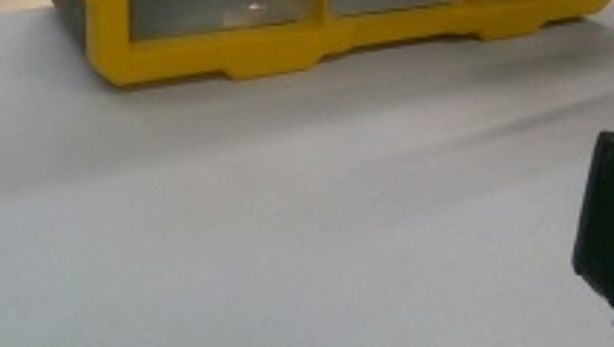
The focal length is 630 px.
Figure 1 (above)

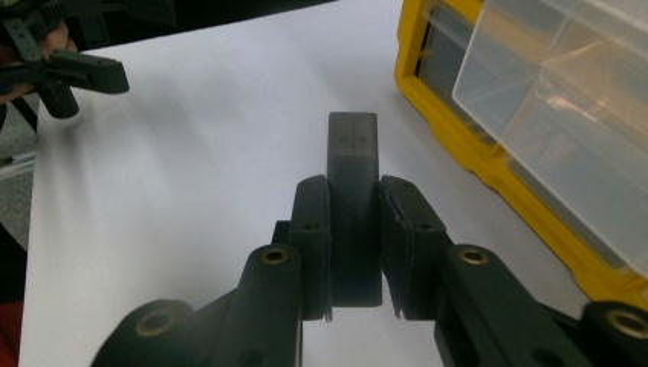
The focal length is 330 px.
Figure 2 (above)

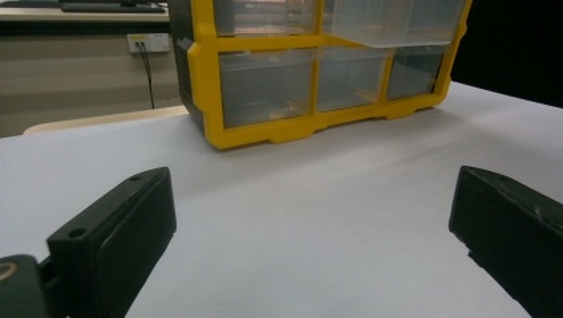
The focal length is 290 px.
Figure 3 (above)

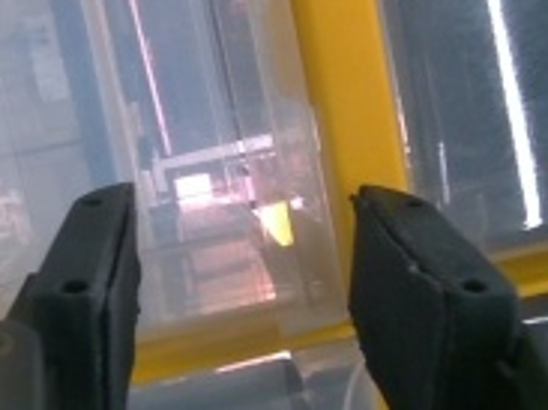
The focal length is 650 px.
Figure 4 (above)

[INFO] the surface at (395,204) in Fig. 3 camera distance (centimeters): 25
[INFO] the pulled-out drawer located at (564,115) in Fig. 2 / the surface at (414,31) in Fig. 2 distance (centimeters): 15
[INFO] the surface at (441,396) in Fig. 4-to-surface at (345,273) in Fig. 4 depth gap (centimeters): 2
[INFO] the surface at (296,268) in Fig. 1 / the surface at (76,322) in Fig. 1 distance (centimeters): 8
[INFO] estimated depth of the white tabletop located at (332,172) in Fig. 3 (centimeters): 30
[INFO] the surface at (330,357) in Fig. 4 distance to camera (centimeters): 10
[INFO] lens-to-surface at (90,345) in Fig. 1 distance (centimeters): 19
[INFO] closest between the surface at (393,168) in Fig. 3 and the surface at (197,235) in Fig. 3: surface at (197,235) in Fig. 3
